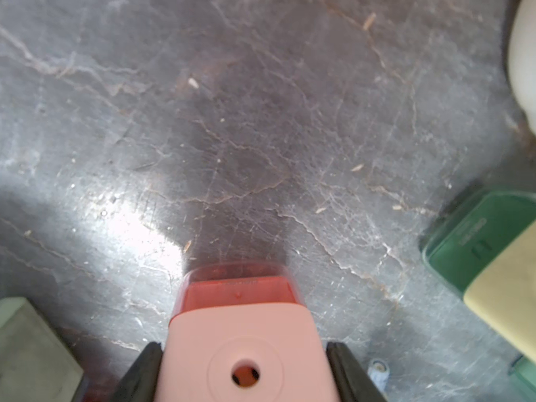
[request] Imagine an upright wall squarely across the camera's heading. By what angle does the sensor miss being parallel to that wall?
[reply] 63 deg.
